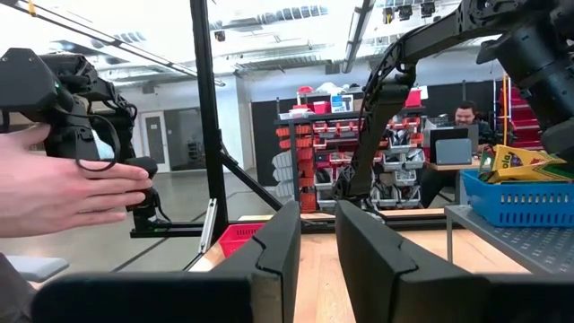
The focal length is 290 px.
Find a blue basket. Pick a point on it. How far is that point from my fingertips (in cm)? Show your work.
Where the fingertips would meet: pixel (319, 213), depth: about 10.9 cm
Blue basket: pixel (533, 205), depth: about 34.7 cm
Forward = object depth - fingertip depth = 34.7 - 10.9 = 23.8 cm
Right of the fingertips: about 28.0 cm
Down from the fingertips: about 3.2 cm
Total distance = sqrt(forward^2 + right^2 + down^2) = sqrt(23.8^2 + 28.0^2 + 3.2^2) = 36.9 cm
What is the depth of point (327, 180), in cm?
268.6
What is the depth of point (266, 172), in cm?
443.9
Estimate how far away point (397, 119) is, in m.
2.317
